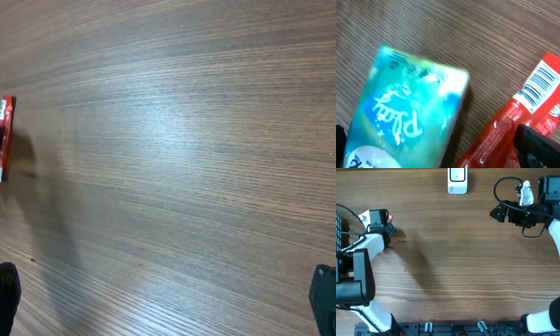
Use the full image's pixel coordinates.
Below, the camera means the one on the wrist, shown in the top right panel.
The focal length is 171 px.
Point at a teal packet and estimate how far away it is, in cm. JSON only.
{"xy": [411, 112], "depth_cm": 8.0}
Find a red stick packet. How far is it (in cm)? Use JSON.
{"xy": [524, 116], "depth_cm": 9.8}
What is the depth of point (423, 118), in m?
0.079
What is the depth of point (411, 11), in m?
0.127
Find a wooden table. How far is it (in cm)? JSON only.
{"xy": [498, 15], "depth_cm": 12.3}
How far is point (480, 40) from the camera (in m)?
0.119
